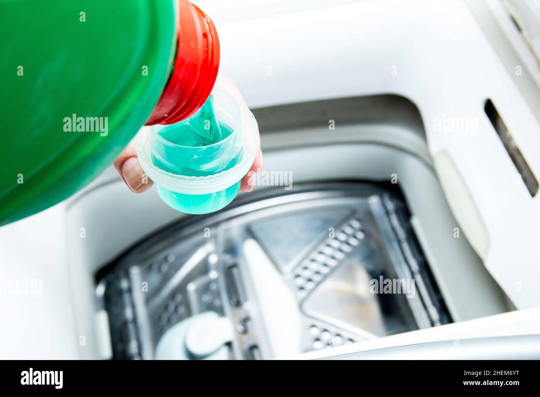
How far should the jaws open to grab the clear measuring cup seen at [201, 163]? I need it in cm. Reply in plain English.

A grasp on the clear measuring cup seen at [201, 163] requires a jaw opening of about 7.0 cm.

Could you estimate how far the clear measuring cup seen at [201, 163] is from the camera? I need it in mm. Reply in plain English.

Seen from the camera, the clear measuring cup seen at [201, 163] lies at a depth of 413 mm.

